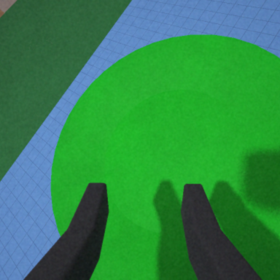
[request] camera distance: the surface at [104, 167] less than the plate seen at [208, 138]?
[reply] no
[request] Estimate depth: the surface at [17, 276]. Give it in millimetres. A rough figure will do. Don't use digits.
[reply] two hundred twenty-seven millimetres
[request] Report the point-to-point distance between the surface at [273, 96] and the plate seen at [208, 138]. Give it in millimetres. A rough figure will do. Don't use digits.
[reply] sixty millimetres
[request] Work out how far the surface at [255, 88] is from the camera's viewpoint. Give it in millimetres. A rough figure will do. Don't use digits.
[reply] one hundred seventy-nine millimetres
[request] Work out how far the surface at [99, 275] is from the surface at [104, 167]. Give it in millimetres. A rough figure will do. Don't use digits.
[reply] ninety-three millimetres
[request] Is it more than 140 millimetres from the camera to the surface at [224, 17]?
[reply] yes
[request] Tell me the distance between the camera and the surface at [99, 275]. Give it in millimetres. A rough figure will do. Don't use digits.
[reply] one hundred seventy-one millimetres
